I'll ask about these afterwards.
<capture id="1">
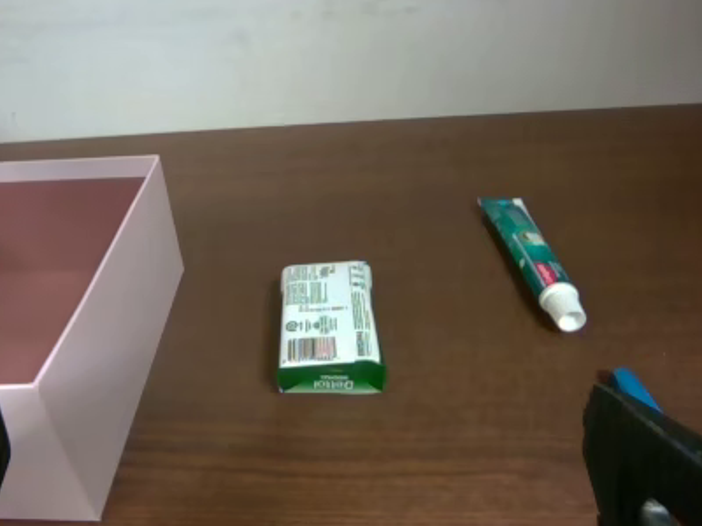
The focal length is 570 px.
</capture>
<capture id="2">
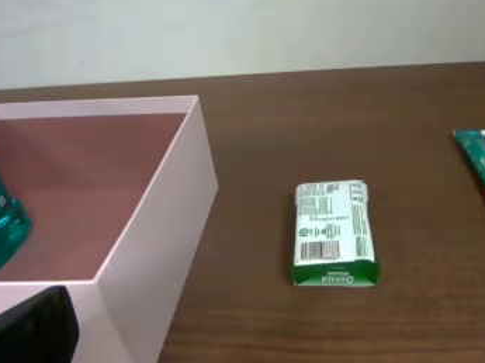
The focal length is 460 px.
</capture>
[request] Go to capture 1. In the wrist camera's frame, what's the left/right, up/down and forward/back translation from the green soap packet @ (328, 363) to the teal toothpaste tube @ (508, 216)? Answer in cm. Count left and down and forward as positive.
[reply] [-14.0, -7.5, +12.0]
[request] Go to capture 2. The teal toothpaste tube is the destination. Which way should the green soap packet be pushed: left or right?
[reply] right
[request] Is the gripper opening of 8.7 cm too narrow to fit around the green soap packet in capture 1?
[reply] No
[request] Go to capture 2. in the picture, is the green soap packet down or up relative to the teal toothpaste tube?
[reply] down
